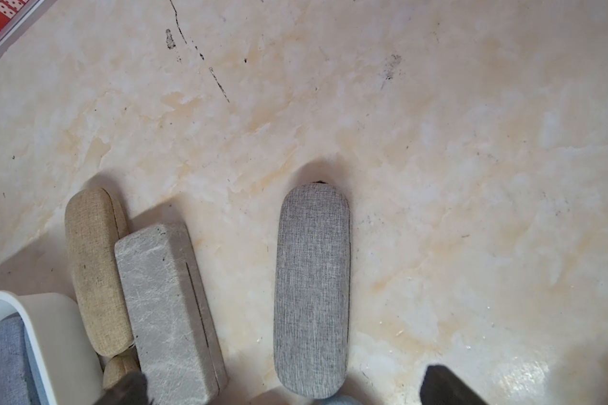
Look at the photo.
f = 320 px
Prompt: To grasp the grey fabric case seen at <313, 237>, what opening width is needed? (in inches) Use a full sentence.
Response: For the grey fabric case seen at <313, 237>, the width is 2.4 in.

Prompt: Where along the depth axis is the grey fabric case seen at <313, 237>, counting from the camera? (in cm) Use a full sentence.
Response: From the viewpoint of this photo, the grey fabric case seen at <313, 237> is 26.1 cm away.

